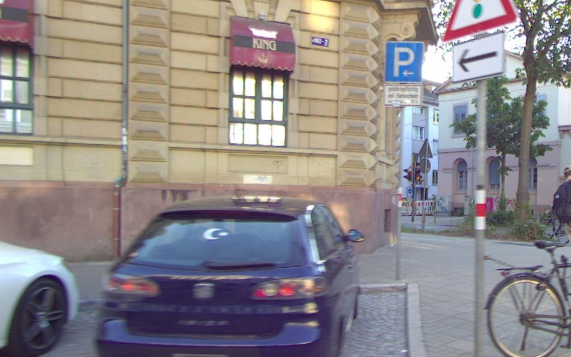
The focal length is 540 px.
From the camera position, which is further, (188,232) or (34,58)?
(34,58)

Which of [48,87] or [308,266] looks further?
[48,87]

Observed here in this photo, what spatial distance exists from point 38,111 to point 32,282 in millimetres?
5477

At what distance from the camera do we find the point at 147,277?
368 cm

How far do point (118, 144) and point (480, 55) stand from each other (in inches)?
297

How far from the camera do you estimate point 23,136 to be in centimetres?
984

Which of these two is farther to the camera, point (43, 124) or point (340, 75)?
point (340, 75)

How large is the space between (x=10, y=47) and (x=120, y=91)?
5.71 ft

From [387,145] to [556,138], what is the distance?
21804 mm

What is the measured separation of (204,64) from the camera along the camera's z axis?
10537mm

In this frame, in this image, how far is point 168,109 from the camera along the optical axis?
10369 mm

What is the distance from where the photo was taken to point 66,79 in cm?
1002

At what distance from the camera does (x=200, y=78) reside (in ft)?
34.3

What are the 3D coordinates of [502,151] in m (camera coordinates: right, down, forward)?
(11.59, -1.44, 27.69)

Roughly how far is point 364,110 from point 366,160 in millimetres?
974

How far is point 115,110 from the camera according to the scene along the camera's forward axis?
10.2 m

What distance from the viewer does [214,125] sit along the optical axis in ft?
34.4

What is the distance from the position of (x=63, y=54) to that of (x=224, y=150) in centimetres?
303

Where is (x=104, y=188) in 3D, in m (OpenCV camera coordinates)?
(-3.06, 0.18, 10.07)

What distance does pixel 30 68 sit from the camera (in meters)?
9.88

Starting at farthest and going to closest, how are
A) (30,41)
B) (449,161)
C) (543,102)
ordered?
(449,161)
(543,102)
(30,41)

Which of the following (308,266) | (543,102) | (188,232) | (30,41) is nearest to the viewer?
(308,266)

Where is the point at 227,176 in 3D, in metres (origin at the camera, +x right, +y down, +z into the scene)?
(-1.04, -0.03, 10.56)
